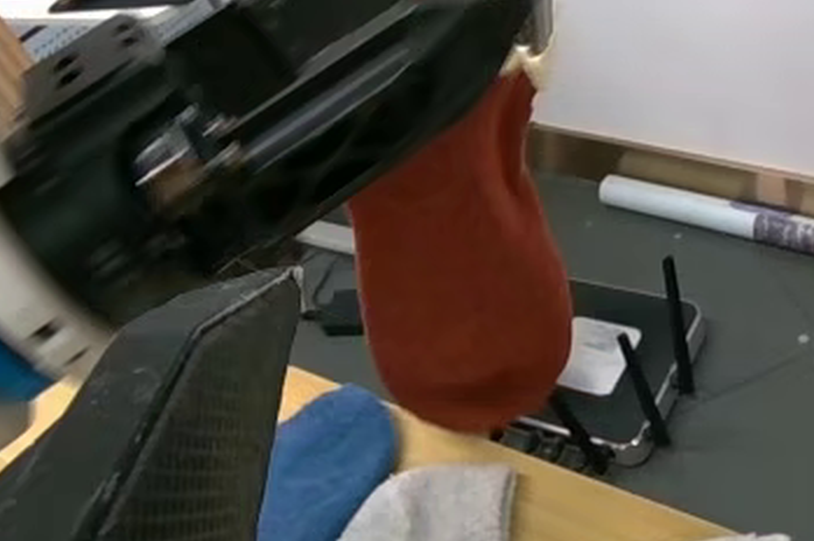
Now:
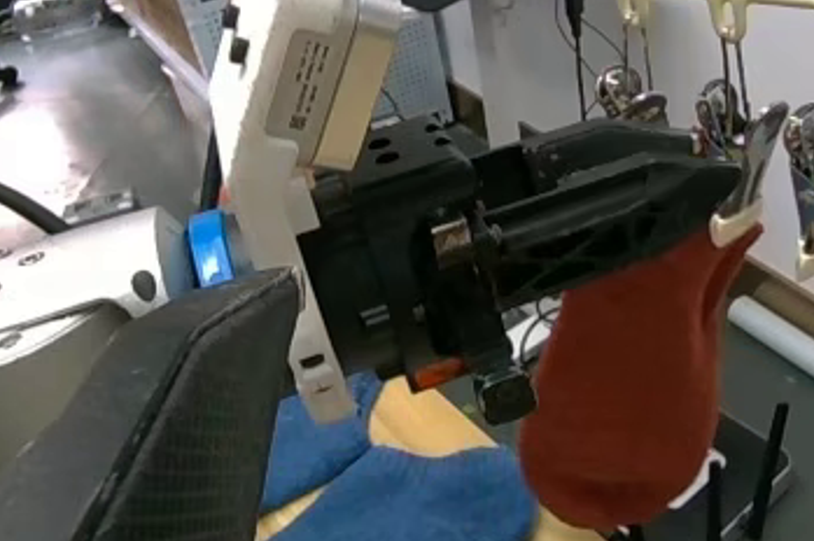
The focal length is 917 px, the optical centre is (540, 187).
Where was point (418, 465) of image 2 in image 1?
hidden
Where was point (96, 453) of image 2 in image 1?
on the gripper
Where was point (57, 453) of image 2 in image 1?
on the gripper
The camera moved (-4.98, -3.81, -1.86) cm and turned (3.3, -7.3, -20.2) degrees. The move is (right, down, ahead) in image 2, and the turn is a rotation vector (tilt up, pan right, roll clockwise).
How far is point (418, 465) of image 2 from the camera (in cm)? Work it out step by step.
Match in image 1: hidden, so can't triangulate
Estimated depth ~ 44.7 cm
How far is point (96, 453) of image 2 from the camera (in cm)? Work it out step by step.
Match in image 1: it moves with the camera, so can't triangulate
Estimated depth ~ 6.5 cm
